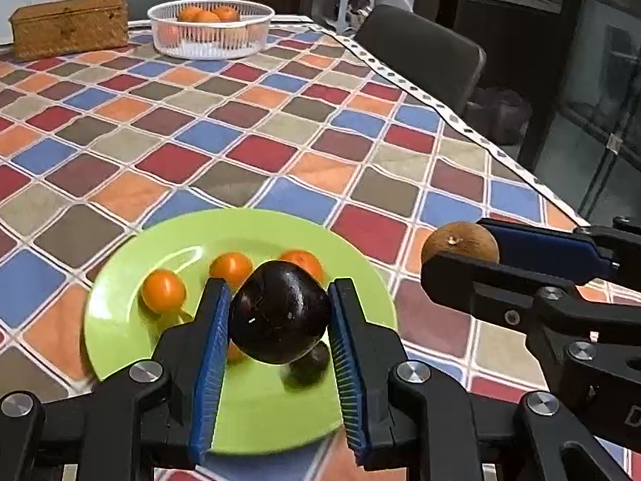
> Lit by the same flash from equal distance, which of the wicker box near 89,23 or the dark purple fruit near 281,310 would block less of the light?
the dark purple fruit
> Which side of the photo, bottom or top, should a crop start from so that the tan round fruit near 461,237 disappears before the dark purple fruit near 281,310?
top
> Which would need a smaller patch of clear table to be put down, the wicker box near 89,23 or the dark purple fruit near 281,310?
the dark purple fruit
